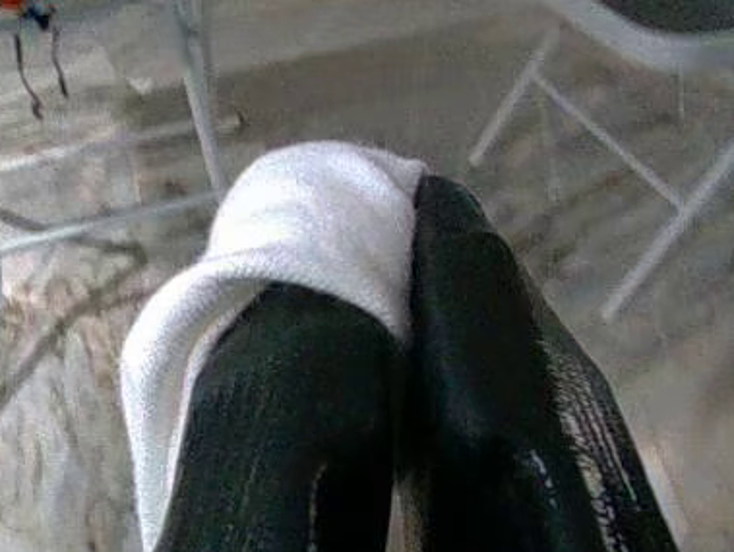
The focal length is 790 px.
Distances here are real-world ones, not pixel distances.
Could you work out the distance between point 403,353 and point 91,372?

I'd say 1.049 m.

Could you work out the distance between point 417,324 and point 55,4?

I'd say 1.062 m.

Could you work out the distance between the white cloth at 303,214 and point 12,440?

I'd say 1.010 m.

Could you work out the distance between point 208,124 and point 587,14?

I'd say 0.518 m.

